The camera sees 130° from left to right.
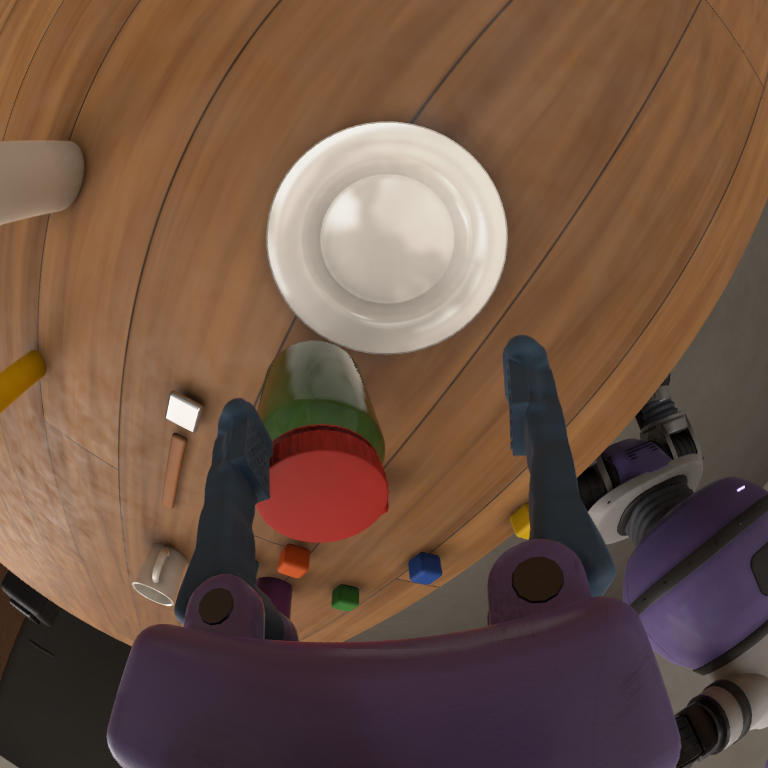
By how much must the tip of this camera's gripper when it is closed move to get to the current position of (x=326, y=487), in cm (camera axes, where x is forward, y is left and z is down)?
(1.9, 2.5, 4.4)

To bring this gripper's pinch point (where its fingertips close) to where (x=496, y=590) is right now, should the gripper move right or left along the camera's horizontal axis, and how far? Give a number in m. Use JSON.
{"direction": "right", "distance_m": 0.022}

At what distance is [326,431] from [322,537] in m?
0.06

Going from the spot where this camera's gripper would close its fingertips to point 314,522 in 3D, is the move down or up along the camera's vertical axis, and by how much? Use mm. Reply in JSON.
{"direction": "down", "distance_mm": 68}

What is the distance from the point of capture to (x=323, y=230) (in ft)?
0.70

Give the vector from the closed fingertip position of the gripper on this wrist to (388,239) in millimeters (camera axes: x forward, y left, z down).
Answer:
(83, -5, -105)

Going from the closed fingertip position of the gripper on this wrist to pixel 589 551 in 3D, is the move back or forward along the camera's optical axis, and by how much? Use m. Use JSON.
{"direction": "back", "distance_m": 0.086}

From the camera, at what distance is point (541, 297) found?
247 millimetres

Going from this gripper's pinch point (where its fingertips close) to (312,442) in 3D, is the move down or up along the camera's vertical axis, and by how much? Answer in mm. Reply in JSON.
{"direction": "down", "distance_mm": 22}

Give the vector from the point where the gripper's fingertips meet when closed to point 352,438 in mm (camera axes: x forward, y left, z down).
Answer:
(26, 13, 21)

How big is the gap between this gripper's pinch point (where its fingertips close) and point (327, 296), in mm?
119

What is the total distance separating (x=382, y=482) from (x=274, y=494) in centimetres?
5.3

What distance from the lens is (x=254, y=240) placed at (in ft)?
0.71

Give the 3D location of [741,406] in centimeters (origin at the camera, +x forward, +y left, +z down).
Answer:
(137.0, -243.7, 15.3)

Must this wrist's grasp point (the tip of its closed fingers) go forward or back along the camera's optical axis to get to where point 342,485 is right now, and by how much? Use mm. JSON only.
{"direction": "forward", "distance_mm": 20}

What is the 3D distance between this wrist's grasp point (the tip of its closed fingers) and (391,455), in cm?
19.7

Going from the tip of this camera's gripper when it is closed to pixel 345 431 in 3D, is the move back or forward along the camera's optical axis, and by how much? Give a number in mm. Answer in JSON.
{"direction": "forward", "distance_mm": 30}

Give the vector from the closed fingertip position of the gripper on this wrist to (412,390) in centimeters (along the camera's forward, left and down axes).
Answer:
(15.0, -2.6, 0.1)

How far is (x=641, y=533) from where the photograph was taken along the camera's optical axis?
0.54 meters

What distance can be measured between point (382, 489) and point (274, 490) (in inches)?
2.09
